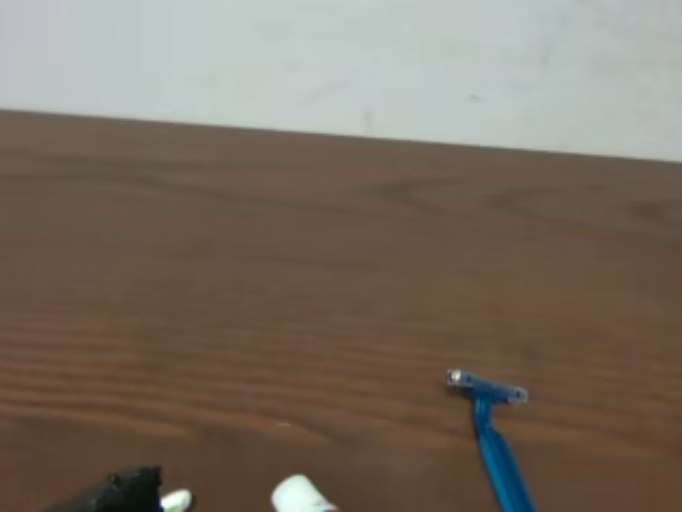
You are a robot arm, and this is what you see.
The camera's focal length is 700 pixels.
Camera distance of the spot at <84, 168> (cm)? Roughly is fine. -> 57 cm or so.
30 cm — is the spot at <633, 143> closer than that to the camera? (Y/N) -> N
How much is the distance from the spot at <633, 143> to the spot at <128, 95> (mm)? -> 440 mm or so.
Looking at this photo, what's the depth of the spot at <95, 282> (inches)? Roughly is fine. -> 17 in, roughly.
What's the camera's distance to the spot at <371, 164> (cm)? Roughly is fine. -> Approximately 58 cm.
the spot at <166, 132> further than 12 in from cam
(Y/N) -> Y
